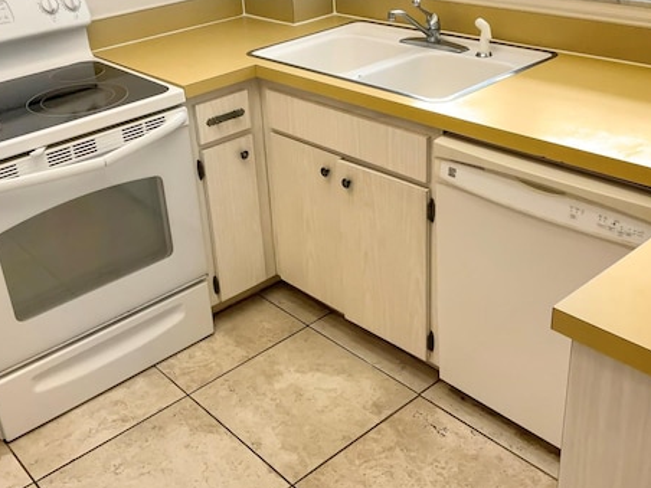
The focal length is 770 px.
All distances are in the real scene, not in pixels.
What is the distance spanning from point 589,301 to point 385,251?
109 centimetres

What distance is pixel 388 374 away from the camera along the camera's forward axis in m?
2.25

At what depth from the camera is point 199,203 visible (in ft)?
7.44

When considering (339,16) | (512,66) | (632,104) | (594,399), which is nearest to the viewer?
(594,399)

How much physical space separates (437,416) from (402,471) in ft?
0.72

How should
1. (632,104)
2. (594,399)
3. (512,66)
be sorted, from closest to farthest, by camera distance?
1. (594,399)
2. (632,104)
3. (512,66)

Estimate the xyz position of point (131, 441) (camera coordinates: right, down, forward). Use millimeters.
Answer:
(-519, 527, 2048)

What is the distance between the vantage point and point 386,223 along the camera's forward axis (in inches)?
81.1

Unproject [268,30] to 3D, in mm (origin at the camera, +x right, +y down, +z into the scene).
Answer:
(-192, -721, 2556)

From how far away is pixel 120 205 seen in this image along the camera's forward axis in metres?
2.07

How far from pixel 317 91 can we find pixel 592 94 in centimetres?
68

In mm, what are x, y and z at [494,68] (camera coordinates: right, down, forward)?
(463, -483, 2115)

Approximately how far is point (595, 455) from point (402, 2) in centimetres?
173

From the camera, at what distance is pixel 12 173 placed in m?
1.79

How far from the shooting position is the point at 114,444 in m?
2.04

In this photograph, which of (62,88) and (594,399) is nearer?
(594,399)

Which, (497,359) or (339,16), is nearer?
(497,359)

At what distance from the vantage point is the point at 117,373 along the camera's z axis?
2.23 m

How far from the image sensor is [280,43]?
7.83 ft

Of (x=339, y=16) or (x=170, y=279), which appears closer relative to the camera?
(x=170, y=279)

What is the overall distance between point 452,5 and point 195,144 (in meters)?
0.88

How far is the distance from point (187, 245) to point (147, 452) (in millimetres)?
597

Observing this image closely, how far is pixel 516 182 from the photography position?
1.65 meters
